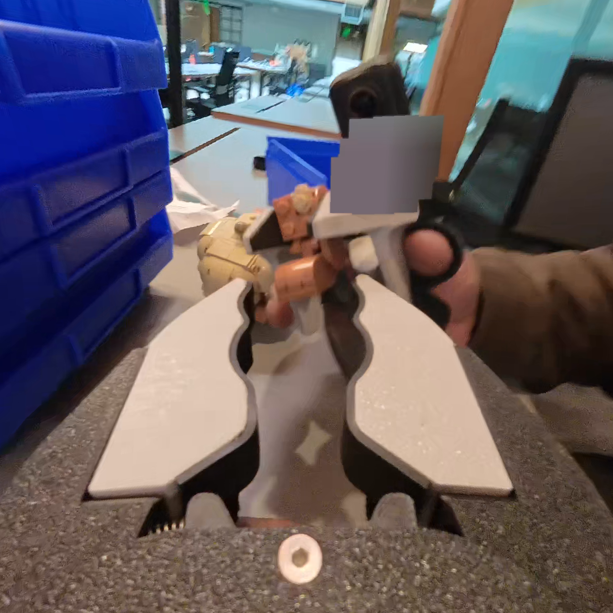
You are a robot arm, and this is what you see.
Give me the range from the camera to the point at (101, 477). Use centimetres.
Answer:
~6.3 centimetres
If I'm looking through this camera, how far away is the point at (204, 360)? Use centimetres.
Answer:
~8.9 centimetres
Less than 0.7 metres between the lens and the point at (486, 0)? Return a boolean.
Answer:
False
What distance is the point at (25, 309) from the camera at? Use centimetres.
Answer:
~15.5 centimetres
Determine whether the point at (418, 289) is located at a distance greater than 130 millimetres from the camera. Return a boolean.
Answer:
True
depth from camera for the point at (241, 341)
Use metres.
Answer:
~0.097 metres
